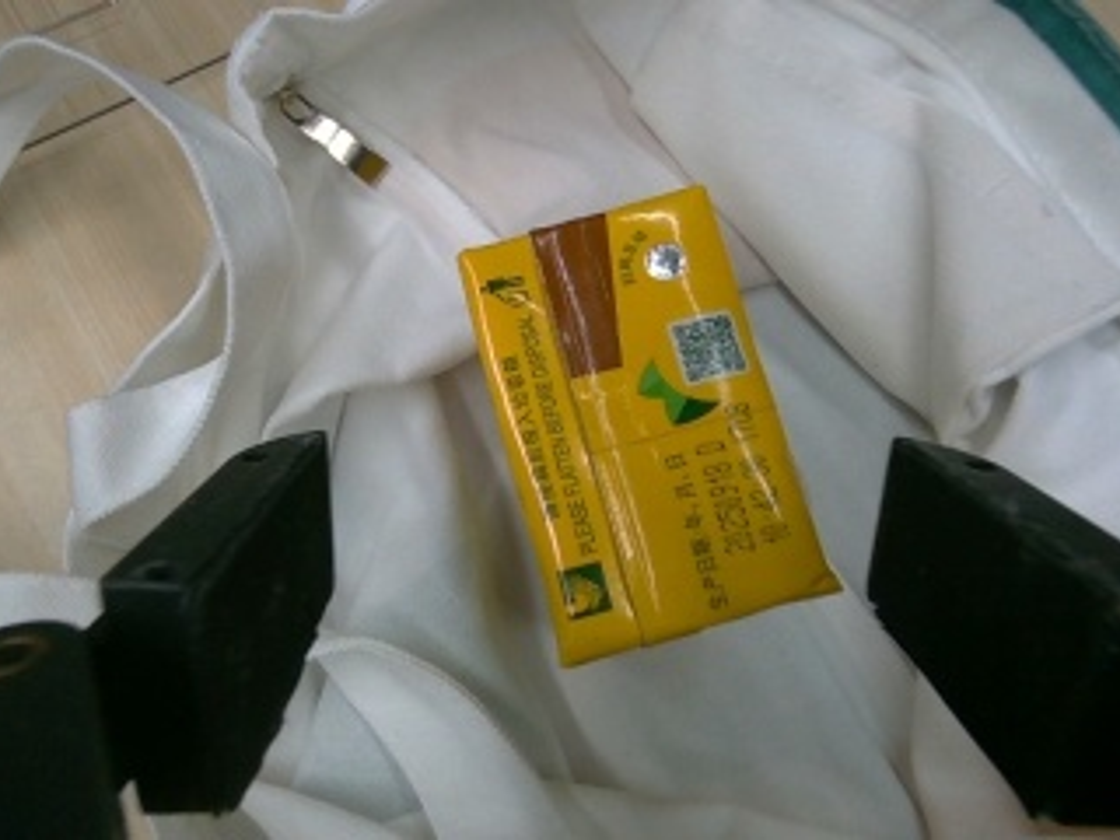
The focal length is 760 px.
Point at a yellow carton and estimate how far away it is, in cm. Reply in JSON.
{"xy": [638, 421], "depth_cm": 10.8}
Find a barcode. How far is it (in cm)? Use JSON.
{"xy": [705, 341], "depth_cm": 11.0}
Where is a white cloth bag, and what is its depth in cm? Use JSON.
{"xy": [1009, 313], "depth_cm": 17.1}
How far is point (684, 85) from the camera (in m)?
0.211
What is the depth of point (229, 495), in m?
0.082
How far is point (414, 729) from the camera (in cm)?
16.7
